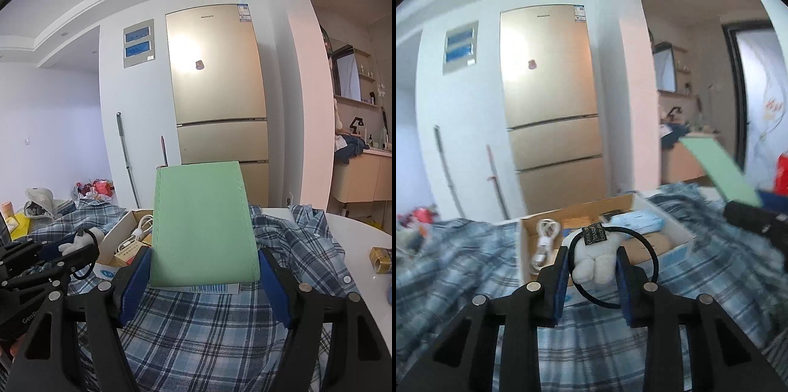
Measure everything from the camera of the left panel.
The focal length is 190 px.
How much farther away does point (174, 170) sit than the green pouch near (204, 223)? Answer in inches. 1.0
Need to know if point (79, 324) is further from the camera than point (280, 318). Yes.
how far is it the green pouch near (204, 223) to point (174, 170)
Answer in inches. 2.0
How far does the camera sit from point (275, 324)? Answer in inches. 6.4
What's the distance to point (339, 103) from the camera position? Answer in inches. 43.4
